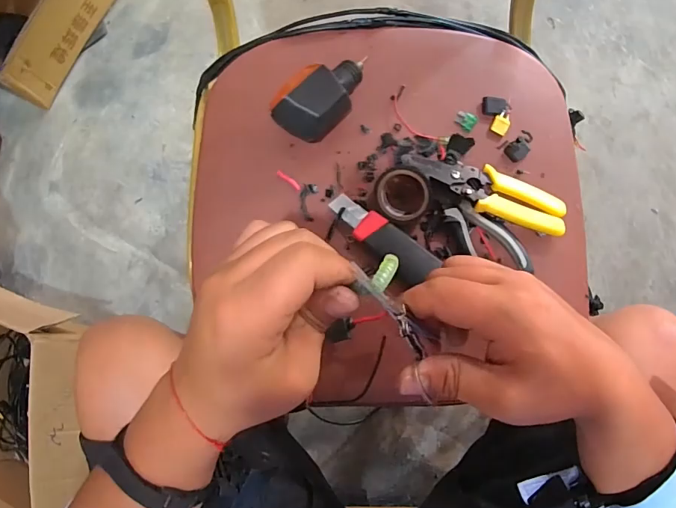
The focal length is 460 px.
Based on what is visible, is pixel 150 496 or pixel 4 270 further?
pixel 4 270

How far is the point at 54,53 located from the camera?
863 millimetres

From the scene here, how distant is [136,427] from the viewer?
0.825ft

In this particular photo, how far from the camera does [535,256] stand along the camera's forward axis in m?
0.39

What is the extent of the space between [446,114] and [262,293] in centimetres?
30.2

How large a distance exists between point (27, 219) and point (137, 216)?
0.31 meters

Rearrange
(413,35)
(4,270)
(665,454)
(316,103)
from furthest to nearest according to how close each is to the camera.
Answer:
(4,270) → (413,35) → (316,103) → (665,454)

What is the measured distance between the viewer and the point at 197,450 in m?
0.24

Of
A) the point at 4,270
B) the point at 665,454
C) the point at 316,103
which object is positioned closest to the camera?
the point at 665,454

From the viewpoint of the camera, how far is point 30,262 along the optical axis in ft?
2.98

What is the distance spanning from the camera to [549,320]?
0.704 ft

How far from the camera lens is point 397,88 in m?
0.42

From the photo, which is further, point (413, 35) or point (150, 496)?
point (413, 35)

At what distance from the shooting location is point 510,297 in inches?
8.69

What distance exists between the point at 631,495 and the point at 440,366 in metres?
0.17

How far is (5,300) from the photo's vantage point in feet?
2.17

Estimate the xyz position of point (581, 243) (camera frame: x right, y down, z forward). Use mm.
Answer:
(237, -6, 403)

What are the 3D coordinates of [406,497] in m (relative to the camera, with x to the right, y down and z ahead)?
(0.128, 0.470, 0.787)

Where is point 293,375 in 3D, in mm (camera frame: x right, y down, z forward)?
(-21, 59, 218)

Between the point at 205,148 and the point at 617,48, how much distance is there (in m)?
1.00

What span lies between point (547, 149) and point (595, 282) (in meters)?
0.53

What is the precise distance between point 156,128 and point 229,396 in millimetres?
854
